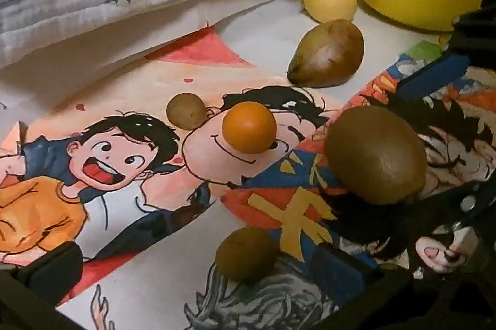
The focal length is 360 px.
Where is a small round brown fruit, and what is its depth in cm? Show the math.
Position in the image: (248, 251)
Endpoints: (247, 227), (247, 281)
Size in the image = 281 - 227 = 54 px
Real size ~ 2.6 cm
Distance = focal length * real size / size in the image = 360 * 2.6 / 54 = 17.3 cm
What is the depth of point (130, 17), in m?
0.255
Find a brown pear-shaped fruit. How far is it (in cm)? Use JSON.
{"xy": [329, 53], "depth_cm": 25.8}
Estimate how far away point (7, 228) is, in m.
0.204
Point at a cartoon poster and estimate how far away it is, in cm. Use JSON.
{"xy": [100, 175], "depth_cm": 23.6}
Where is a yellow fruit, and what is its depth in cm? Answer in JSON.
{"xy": [329, 0], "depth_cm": 35.1}
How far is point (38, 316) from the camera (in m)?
0.070
